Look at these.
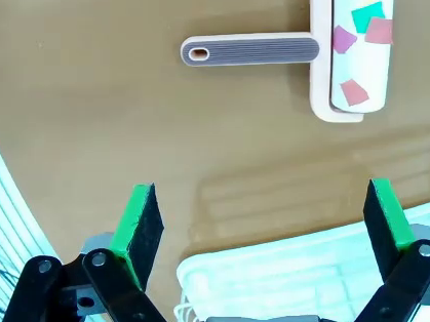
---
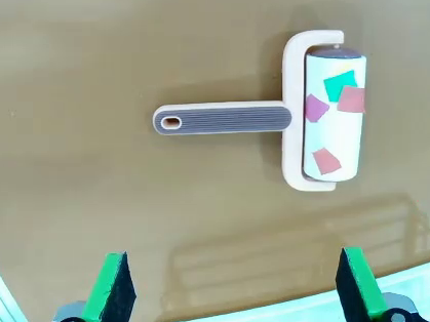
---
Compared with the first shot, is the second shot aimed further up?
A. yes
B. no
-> A
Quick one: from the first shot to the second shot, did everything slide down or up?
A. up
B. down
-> B
